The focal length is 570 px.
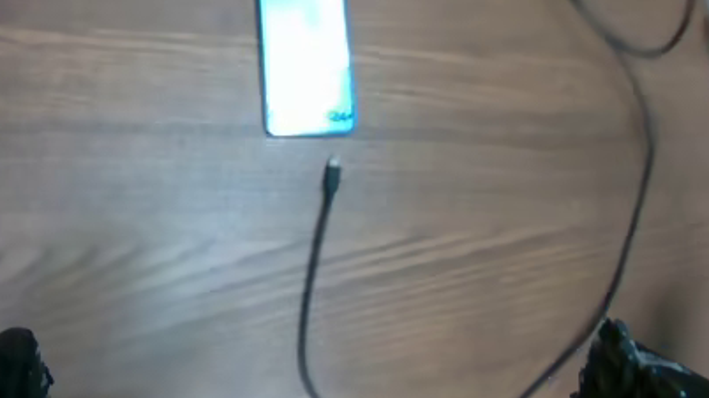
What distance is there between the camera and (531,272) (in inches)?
20.80

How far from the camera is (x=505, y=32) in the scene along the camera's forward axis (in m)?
0.537

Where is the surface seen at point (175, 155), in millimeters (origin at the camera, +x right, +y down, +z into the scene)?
(-135, -33, 425)

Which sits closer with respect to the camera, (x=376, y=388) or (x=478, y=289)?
(x=376, y=388)

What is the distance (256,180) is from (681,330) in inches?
17.46

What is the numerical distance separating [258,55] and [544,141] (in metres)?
0.277

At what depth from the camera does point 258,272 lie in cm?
44.2

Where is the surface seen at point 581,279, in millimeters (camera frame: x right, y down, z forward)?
(209, 73, 547)

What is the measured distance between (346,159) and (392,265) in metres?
0.095

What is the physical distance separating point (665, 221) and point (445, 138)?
256mm

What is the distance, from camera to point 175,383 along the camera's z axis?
16.39 inches

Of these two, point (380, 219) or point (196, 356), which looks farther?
point (380, 219)

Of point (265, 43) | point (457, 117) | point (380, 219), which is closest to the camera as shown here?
point (265, 43)

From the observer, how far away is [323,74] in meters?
0.466

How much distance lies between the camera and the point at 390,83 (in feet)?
1.614

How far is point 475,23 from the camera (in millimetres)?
526

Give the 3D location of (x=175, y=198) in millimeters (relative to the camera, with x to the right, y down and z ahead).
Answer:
(-134, -1, 424)

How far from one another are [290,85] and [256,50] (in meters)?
0.039

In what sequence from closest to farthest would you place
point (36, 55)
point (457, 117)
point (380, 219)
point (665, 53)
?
point (36, 55) < point (380, 219) < point (457, 117) < point (665, 53)

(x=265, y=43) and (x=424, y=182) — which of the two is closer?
(x=265, y=43)

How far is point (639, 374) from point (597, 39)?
559 mm

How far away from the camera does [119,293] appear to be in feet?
1.333

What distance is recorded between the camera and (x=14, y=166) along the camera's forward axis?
1.267 ft
